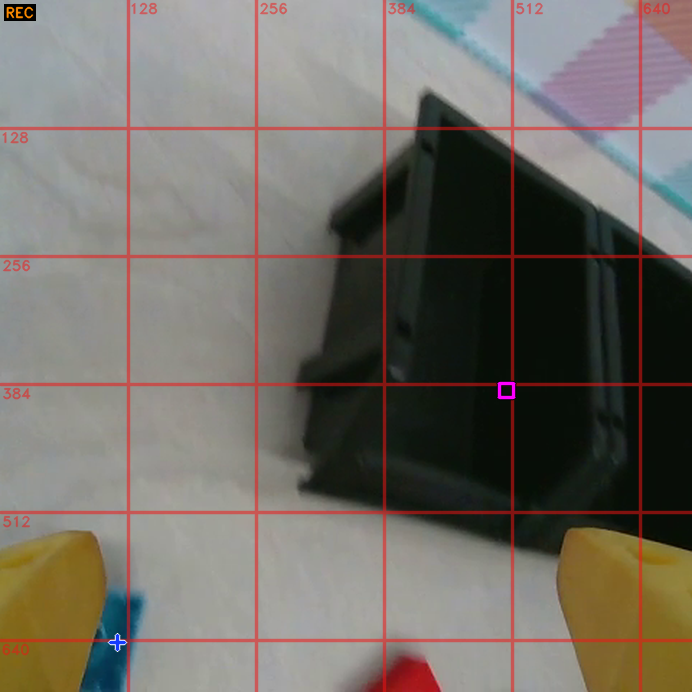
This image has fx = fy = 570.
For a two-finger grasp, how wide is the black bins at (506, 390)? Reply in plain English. The black bins at (506, 390) measures 139 mm across.
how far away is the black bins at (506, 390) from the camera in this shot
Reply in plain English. The camera is separated from the black bins at (506, 390) by 300 mm.
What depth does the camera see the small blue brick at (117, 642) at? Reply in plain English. From the viewpoint of this photo, the small blue brick at (117, 642) is 180 mm away.
